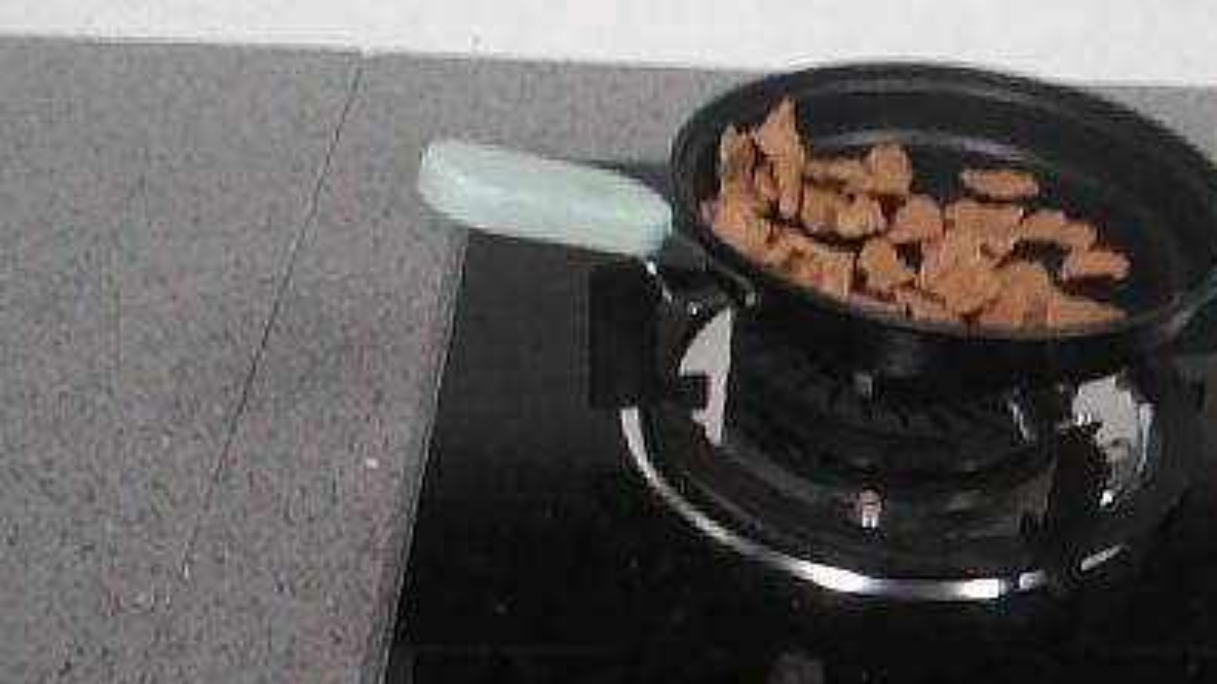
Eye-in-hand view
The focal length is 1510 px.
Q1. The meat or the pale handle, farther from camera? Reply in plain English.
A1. The meat is the farther one.

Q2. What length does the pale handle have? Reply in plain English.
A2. About 6.4cm.

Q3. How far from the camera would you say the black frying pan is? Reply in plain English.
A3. Its depth is about 43.5cm.

